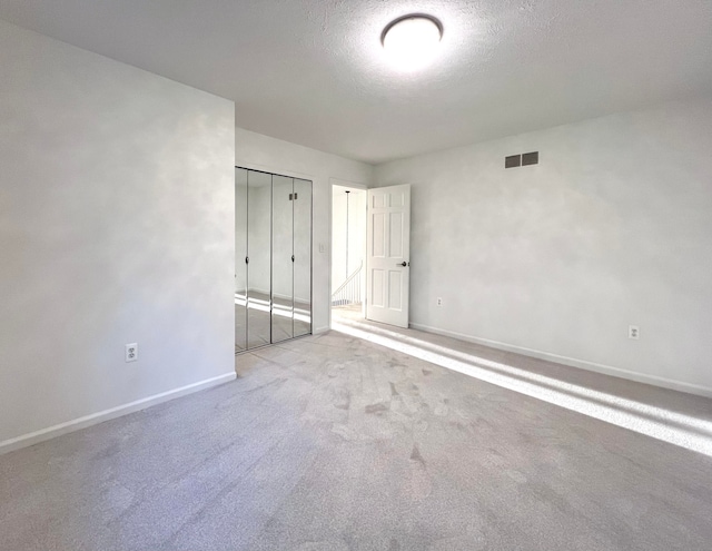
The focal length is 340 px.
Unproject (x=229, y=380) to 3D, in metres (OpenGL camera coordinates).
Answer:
(-1.10, -0.91, -3.00)

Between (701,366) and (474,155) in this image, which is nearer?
(701,366)

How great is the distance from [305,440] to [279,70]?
8.12 ft

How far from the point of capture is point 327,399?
2660mm

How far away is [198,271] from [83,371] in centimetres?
98

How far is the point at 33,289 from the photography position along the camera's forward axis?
2.03 m

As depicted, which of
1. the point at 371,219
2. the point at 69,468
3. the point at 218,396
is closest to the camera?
the point at 69,468

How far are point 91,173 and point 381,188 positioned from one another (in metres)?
3.58

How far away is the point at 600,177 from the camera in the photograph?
3234 millimetres

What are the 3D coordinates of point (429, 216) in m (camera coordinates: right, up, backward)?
(1.00, 0.80, -4.65)

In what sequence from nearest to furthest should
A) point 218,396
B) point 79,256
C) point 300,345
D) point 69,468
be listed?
point 69,468
point 79,256
point 218,396
point 300,345

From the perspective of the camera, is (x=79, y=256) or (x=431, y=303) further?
(x=431, y=303)

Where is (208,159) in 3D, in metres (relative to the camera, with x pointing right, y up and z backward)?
(-1.19, 0.93, -2.77)

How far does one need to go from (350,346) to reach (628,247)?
2897 mm

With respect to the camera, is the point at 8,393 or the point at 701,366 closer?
the point at 8,393

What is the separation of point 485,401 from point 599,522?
3.83ft

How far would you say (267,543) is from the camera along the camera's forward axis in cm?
137

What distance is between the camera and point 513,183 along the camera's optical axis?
3.84 metres

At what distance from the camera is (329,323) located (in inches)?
188

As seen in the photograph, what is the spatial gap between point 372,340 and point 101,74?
3512 millimetres

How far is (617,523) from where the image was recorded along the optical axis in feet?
4.89

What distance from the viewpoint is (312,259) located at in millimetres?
4461

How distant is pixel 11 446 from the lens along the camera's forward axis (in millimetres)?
1975
